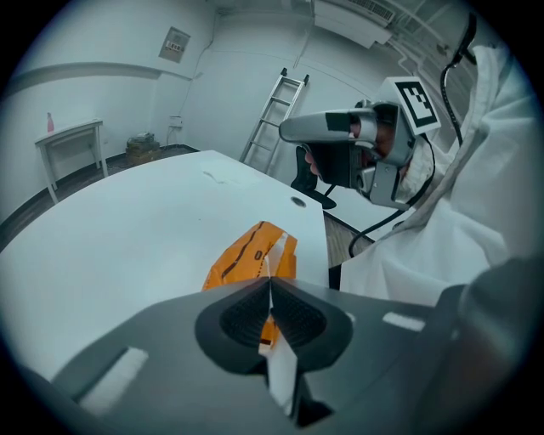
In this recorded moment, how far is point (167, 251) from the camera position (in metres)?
0.158

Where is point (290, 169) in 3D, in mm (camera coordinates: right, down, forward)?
(329, -745, 1911)

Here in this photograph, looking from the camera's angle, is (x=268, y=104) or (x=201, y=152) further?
(x=268, y=104)

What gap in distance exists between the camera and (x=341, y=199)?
1.902m

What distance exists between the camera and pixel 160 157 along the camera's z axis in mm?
1595

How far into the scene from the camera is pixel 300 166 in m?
1.510

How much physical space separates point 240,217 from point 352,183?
220 millimetres

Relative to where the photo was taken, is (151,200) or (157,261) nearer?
(157,261)

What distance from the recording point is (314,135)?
11.7 cm

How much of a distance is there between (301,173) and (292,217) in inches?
52.01

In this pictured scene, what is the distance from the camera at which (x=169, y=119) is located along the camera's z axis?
1550 mm

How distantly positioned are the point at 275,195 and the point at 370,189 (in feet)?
1.006

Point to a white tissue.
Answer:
(280, 375)

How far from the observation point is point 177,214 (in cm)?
21.2

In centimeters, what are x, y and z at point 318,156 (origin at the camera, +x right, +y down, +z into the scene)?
(6.4, -7.9, 15.2)

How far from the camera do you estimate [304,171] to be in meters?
1.505

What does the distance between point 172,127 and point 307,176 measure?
248.9cm

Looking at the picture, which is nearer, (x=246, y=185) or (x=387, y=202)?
(x=387, y=202)
